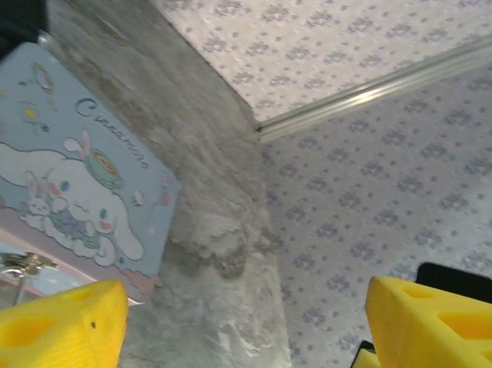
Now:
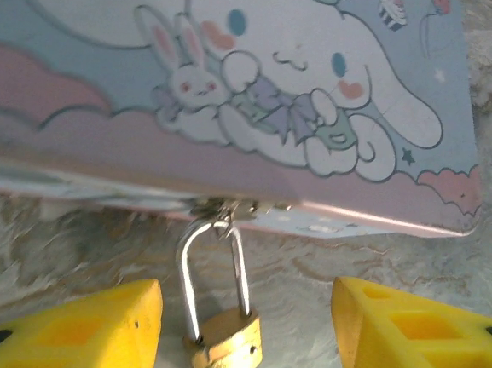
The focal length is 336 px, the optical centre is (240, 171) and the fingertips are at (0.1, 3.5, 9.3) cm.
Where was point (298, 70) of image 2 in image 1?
[83, 211]
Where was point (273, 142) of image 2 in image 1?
[61, 236]
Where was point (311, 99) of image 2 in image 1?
[85, 224]
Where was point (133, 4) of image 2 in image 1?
[25, 169]
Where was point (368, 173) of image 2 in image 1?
[99, 261]
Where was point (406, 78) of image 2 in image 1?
[134, 228]
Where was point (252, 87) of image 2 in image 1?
[61, 212]
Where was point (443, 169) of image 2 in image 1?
[137, 271]
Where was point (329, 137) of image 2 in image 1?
[86, 241]
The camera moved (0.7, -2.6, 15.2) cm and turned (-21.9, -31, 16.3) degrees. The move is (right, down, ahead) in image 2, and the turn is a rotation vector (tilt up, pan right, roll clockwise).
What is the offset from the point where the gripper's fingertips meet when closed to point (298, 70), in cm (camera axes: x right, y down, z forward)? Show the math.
Same point in image 1: (83, 211)
Lens distortion: small
Without the rotation = (83, 211) rotated by (21.9, 31, -16.3) degrees = (272, 96)
Disparity in x = 272 - 298 = -26 px
Pixels from centre = 272 - 240 = 32 px
Depth = (focal length * move right - pixels from centre * move ahead) / disparity = (336 * 0.7 - 32 * 15.2) / (-26) = (235.2 - 486.4) / (-26) = -251.2 / (-26) = 9.7 cm
Right of the camera = (x - centre x) * depth / focal length = (298 - 240) * 9.7 / 336 = 1.7 cm
Down from the camera = (y - centre y) * depth / focal length = (70 - 171) * 9.7 / 336 = -2.9 cm
Offset = (right, down, depth) - fingertips = (1.7, -2.9, 9.7) - (0.1, 3.5, 9.3) = (1.6, -6.4, 0.4) cm
Would closing now pinch that exact spot? no
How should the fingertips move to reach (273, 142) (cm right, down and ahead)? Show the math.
Same point in image 1: (61, 236)
Lens distortion: small, but the shift is too small to rely on once the turn is undone
Depth by eye ≈ 8.4 cm
Right of the camera = (x - centre x) * depth / focal length = (273 - 240) * 8.4 / 336 = 0.8 cm
Down from the camera = (y - centre y) * depth / focal length = (142 - 171) * 8.4 / 336 = -0.7 cm
Offset = (right, down, depth) - fingertips = (0.8, -0.7, 8.4) - (0.1, 3.5, 9.3) = (0.7, -4.2, -0.9) cm
Would closing now pinch that exact spot? no
